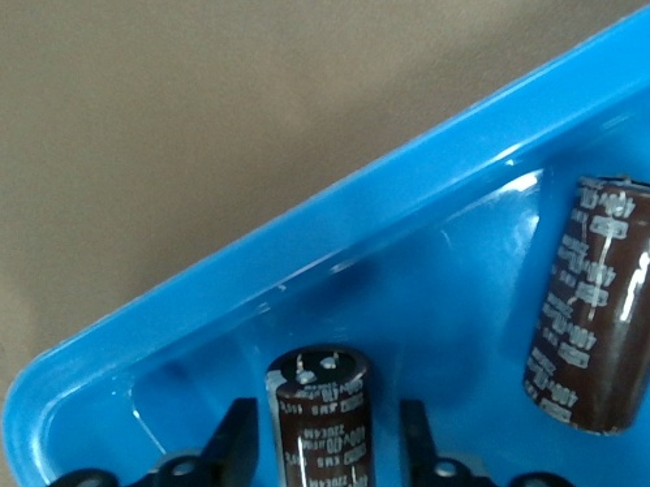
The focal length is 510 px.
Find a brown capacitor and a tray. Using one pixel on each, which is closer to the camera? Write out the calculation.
Brown capacitor: pixel (321, 465), depth ~ 13.5 cm
Tray: pixel (367, 216), depth ~ 11.2 cm
Depths: 11.2 < 13.5
Closer: tray
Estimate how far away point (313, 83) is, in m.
0.140
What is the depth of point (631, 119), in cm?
13.0
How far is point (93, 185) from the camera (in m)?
0.154
